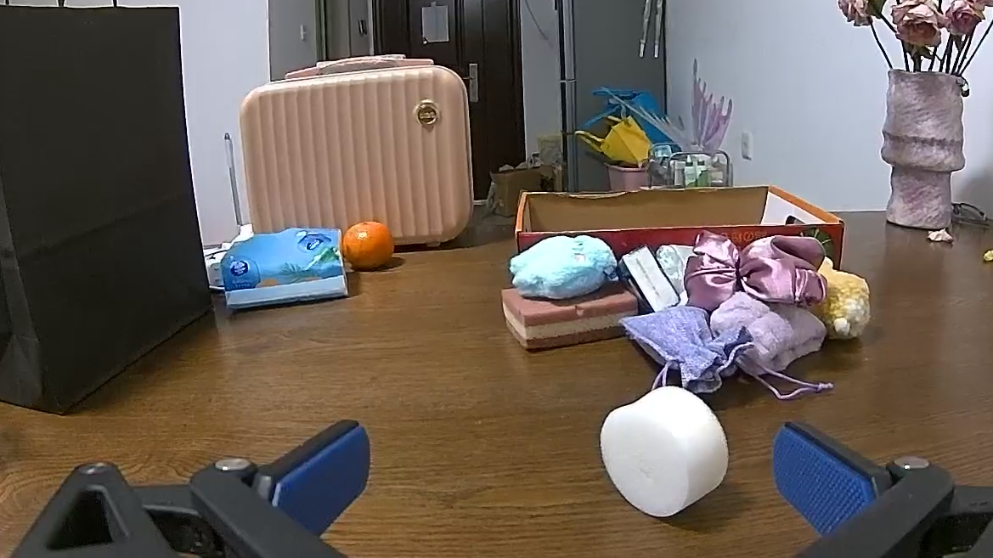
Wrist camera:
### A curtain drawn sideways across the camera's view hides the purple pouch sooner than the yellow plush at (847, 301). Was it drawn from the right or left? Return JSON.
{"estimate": "left"}

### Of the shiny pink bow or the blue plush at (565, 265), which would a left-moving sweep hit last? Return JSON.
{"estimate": "the blue plush"}

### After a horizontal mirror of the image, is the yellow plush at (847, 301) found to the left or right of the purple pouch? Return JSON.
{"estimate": "left"}

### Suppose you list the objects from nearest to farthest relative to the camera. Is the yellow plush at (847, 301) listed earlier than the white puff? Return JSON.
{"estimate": "no"}

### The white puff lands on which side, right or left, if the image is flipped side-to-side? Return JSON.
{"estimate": "left"}

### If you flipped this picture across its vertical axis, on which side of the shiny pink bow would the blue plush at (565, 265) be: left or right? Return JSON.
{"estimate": "right"}

